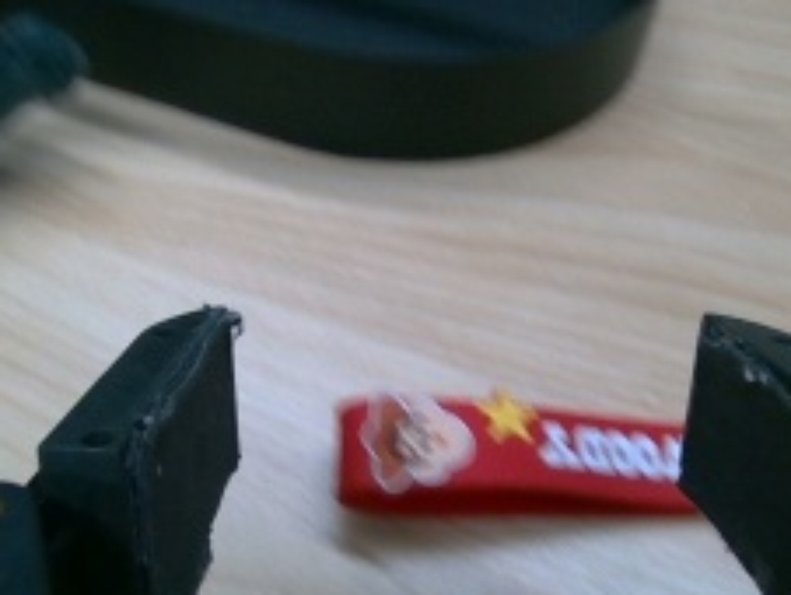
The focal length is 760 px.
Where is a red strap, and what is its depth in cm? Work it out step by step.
Pixel: (442, 456)
Endpoints: (516, 400), (516, 512)
Size in the image = 512 − 400 = 112 px
Real size ≈ 1.9 cm
Distance from the camera = focal length × real size / size in the image = 760 × 1.9 / 112 = 12.9 cm
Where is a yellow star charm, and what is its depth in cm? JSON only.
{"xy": [509, 414], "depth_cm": 13.1}
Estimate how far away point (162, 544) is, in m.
0.07
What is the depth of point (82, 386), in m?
0.14
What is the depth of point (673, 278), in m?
0.17
